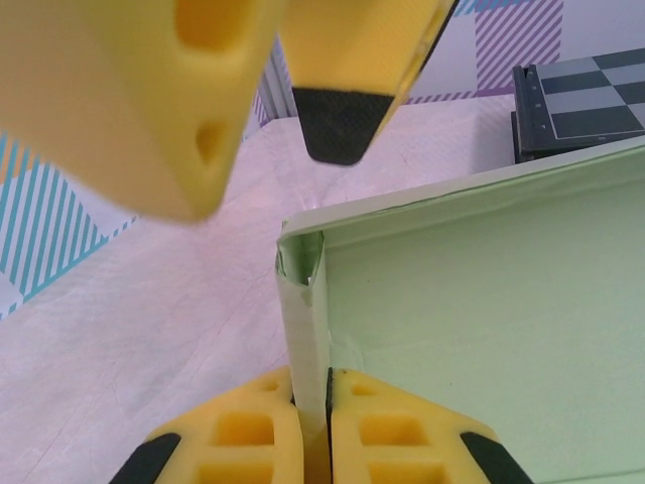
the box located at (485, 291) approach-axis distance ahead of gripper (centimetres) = 2.2
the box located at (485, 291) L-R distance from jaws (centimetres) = 4.5 to the right
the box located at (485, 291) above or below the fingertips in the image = above
